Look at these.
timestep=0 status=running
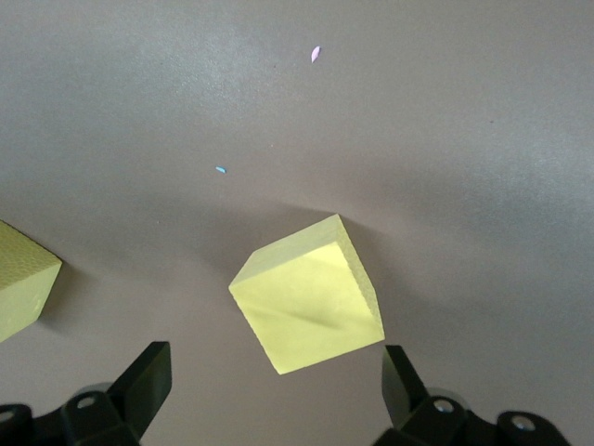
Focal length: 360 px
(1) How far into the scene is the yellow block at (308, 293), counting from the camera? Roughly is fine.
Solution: 19 cm.
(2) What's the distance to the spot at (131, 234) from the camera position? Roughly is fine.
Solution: 26 cm.
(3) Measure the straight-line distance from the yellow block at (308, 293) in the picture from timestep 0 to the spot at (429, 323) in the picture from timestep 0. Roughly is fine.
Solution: 11 cm.
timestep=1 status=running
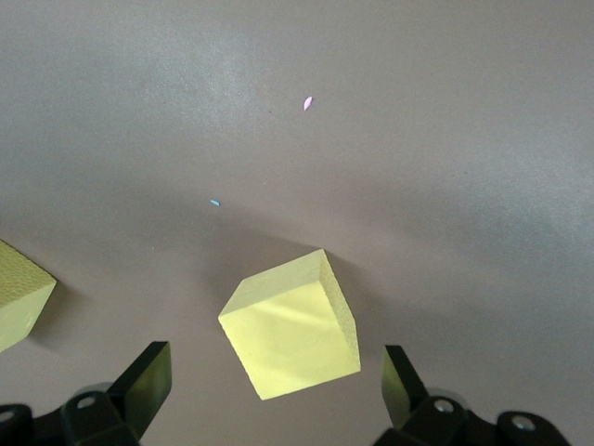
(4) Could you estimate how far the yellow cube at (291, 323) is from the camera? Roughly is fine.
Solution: 20 cm.
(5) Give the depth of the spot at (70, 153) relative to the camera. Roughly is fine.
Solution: 26 cm.
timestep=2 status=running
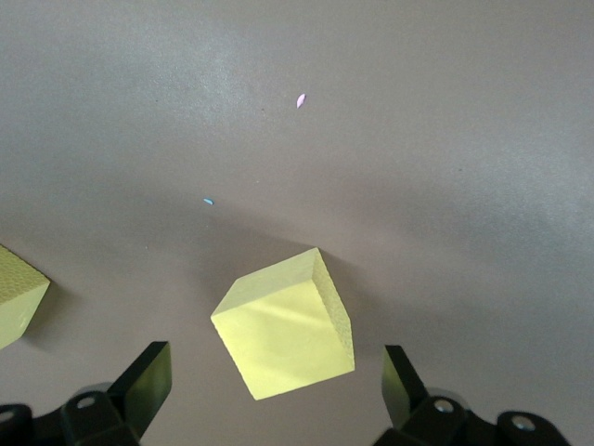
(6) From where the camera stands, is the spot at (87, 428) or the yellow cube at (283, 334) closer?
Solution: The spot at (87, 428).
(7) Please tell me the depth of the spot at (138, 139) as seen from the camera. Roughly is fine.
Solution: 25 cm.
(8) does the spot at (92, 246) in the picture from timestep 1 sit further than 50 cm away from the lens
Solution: No.
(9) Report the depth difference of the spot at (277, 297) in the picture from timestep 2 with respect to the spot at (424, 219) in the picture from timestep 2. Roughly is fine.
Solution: -4 cm.
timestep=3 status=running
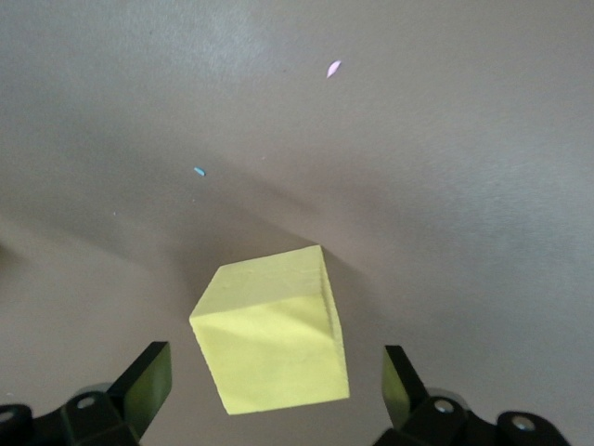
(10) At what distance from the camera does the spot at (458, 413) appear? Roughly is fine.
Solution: 10 cm.
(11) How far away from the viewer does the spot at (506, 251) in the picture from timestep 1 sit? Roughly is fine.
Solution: 24 cm.
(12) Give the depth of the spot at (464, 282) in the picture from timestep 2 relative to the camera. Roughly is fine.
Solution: 24 cm.
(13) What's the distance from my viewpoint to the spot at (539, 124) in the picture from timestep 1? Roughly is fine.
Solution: 22 cm.
